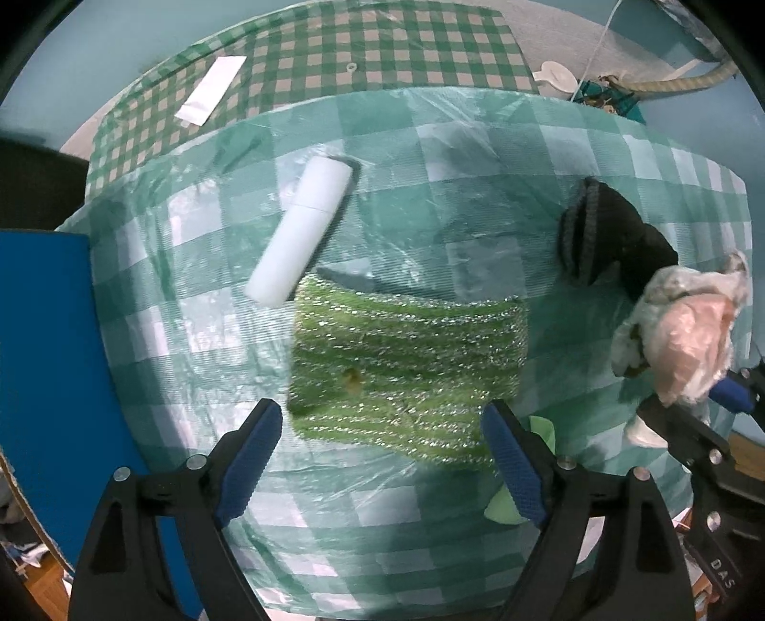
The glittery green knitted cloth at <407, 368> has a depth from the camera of 4.7 in.
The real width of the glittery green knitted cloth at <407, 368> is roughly 2.8 in.
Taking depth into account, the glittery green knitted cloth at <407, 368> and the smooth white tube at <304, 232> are 2.8 in apart.
